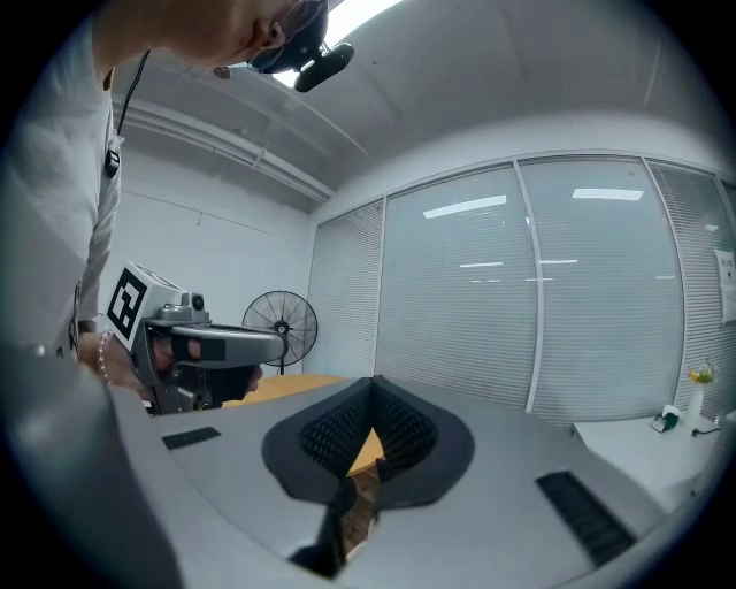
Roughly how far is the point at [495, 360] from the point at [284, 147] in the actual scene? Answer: 3.18 metres
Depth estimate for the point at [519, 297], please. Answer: 0.81 metres
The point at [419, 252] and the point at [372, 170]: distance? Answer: 1.19 metres
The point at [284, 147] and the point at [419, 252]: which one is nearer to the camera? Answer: The point at [419, 252]
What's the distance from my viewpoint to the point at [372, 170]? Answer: 1.69 metres
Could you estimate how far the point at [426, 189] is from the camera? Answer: 1.26 metres
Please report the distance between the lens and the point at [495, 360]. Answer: 0.84 metres
